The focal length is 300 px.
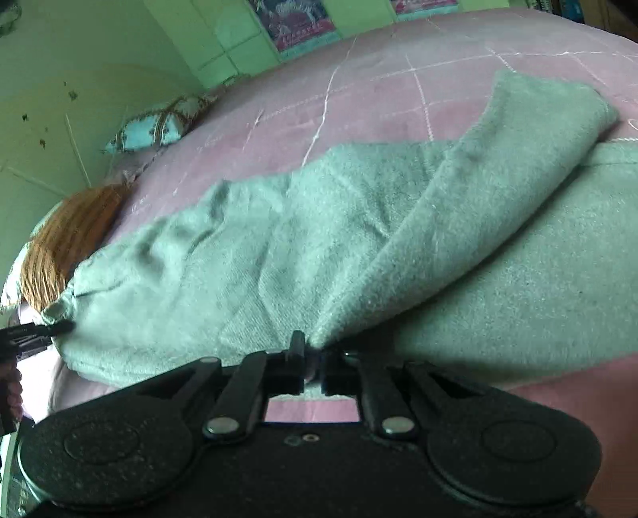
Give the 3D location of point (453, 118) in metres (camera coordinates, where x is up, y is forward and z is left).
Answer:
(0.158, 0.250, -0.142)

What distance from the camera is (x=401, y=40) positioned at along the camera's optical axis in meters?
0.558

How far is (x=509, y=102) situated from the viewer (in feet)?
0.615

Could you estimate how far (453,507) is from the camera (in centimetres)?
3.3

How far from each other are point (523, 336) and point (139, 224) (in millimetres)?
587

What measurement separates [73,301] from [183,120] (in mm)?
754

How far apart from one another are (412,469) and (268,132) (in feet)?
1.606

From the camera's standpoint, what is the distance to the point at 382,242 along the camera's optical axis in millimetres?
169

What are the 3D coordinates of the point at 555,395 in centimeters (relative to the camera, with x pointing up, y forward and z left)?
(-5.5, 9.2, -10.8)

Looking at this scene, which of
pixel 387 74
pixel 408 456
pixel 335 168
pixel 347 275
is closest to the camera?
pixel 408 456

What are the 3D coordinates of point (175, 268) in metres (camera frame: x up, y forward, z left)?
(0.005, 0.288, 0.145)

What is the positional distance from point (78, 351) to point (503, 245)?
39.6 centimetres

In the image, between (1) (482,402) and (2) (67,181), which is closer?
(1) (482,402)

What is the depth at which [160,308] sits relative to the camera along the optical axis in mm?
255

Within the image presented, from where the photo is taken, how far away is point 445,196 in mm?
133

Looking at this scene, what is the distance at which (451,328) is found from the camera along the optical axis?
120mm

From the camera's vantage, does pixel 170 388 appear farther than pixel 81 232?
No

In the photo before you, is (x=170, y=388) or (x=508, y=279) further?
(x=508, y=279)

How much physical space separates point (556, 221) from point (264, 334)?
7.13 inches

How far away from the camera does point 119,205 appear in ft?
2.147

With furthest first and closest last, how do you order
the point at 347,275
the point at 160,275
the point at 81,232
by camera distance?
the point at 81,232
the point at 160,275
the point at 347,275

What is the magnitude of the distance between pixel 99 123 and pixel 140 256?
115.5cm

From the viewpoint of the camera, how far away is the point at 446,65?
1.137 feet
